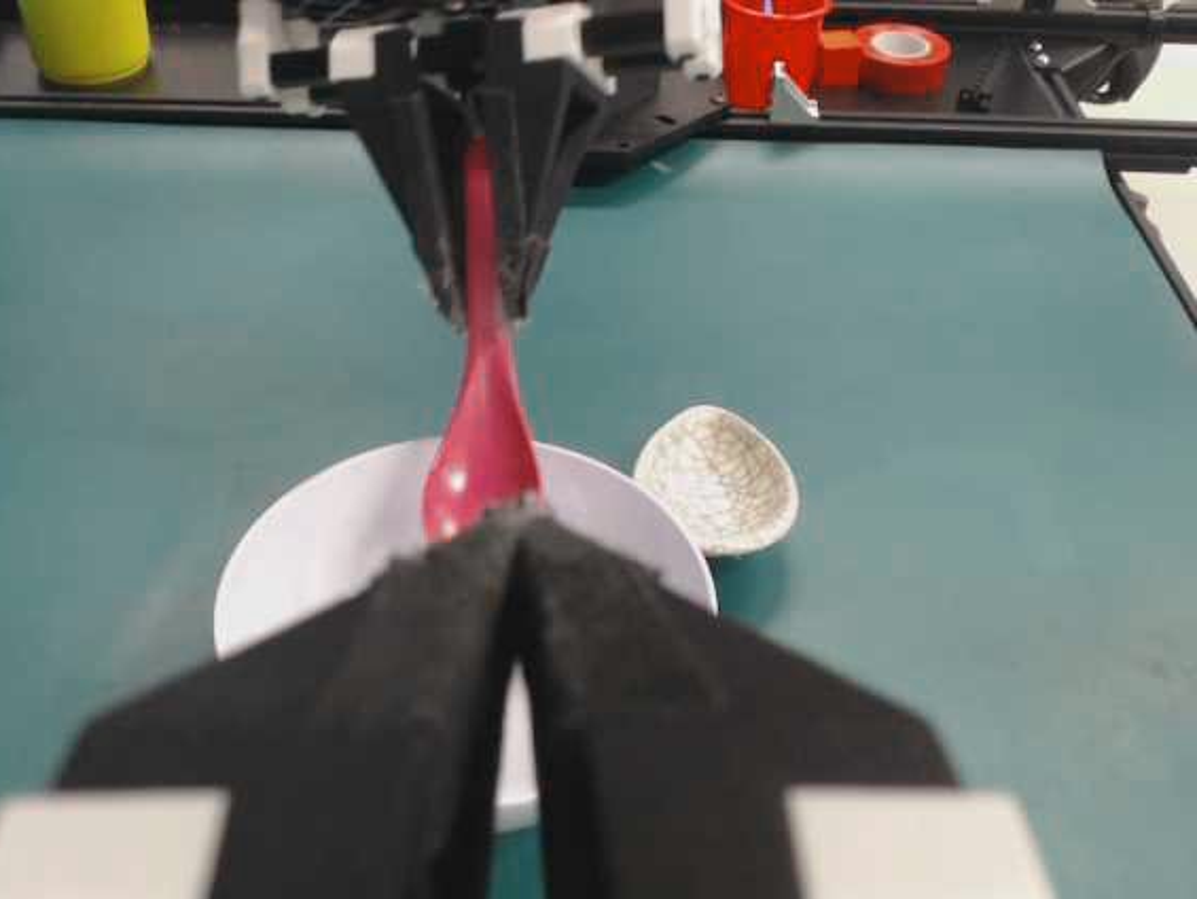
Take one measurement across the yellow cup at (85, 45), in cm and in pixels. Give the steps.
Physical size: about 7.1 cm
Edges: (28, 45), (151, 45)
Apparent size = 151 - 28 = 123 px
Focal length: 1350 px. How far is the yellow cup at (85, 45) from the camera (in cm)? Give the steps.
Depth = focal length * physical size / apparent size = 1350 * 7.1 / 123 = 77.9 cm
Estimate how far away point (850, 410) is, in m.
0.59
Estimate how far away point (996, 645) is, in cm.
48.7
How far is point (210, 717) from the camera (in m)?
0.07
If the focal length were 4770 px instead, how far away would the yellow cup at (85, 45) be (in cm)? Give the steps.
Depth = focal length * physical size / apparent size = 4770 * 7.1 / 123 = 275.3 cm
